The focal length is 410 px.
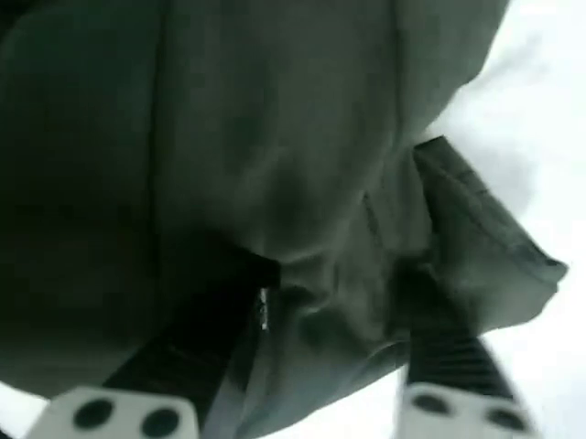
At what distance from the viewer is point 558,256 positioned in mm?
134

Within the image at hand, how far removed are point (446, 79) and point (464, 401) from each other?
77 millimetres

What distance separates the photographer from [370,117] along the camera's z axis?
0.112 metres

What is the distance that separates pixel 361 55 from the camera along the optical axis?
0.346 feet

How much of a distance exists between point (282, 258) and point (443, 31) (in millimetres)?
76

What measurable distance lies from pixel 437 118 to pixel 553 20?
0.036 metres

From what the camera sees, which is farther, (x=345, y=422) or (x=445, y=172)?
(x=345, y=422)

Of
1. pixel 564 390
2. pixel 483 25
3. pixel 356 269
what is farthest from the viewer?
pixel 564 390

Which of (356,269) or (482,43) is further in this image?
(356,269)

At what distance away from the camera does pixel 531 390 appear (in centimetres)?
16.3

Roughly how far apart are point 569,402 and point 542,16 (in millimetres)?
147

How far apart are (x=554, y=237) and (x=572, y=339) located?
0.151 feet

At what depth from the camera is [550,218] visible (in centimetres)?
12.8

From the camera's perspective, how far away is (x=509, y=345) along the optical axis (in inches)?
5.99

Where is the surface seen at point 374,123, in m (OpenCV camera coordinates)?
(0.020, -0.026, 0.112)

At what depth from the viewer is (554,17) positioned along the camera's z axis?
103mm

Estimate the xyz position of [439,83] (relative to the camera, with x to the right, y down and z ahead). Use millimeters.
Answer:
(36, -36, 108)

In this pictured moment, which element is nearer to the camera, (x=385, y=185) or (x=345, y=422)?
(x=385, y=185)

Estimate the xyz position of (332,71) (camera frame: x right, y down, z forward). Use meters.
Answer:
(0.008, -0.039, 0.108)

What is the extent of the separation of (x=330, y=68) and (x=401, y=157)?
3.1cm

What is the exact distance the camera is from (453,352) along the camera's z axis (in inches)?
3.65

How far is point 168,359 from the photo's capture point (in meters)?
0.091

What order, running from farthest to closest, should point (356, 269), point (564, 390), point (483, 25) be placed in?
1. point (564, 390)
2. point (356, 269)
3. point (483, 25)
